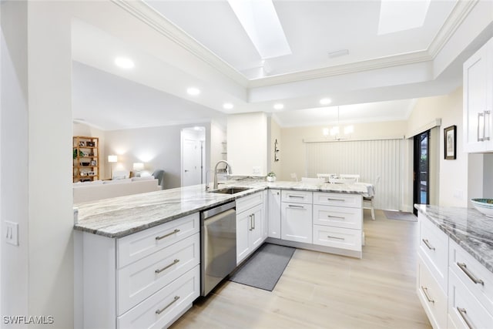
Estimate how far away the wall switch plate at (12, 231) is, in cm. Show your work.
Opposite edges: (11, 221), (12, 245)
Actual size ≈ 13.0 cm
Size in pixels = √((12 − 11)² + (245 − 221)²) = 24 px
Focal length ≈ 210 px
Depth = focal length × actual size / size in pixels = 210 × 13.0 / 24 = 113.8 cm
